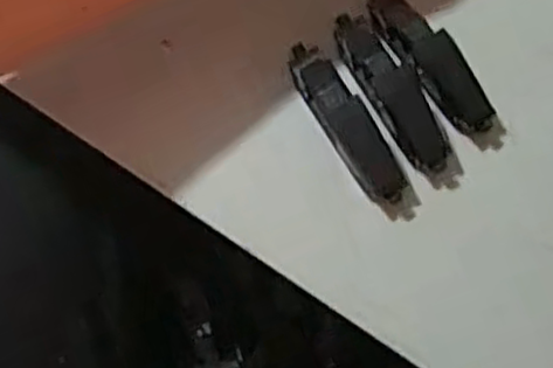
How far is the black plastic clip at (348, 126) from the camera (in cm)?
35.7
